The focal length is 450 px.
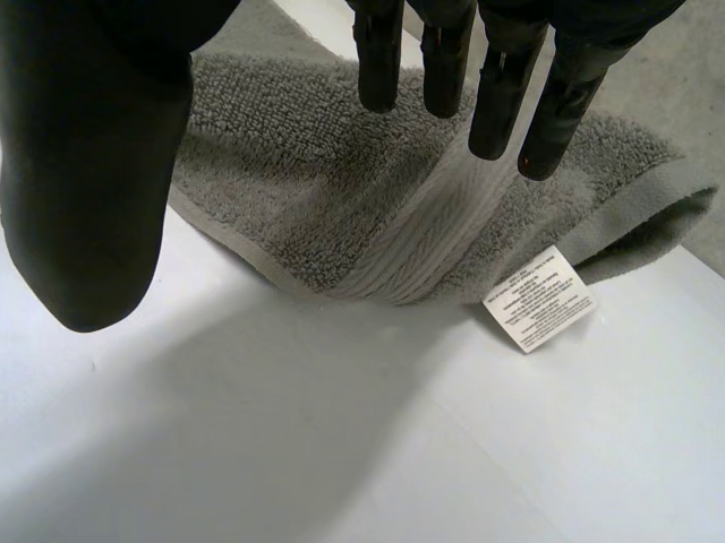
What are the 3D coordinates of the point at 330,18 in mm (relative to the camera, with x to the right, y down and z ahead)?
(-37, -330, 587)

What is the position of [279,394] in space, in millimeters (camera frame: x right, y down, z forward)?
(-34, 55, 193)

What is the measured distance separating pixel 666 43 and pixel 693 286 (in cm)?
30.1

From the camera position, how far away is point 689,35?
1.696 feet

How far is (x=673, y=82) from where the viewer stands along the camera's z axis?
0.537 metres

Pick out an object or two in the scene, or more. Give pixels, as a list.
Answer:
- woven band (453, 226)
- care label (539, 298)

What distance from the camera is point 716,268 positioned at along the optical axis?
56.9 centimetres

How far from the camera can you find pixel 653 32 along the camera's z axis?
534mm

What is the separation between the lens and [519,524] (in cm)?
19.6

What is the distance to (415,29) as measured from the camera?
2.294 feet

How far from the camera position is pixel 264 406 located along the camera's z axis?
190 millimetres

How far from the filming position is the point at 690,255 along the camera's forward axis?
0.568 m
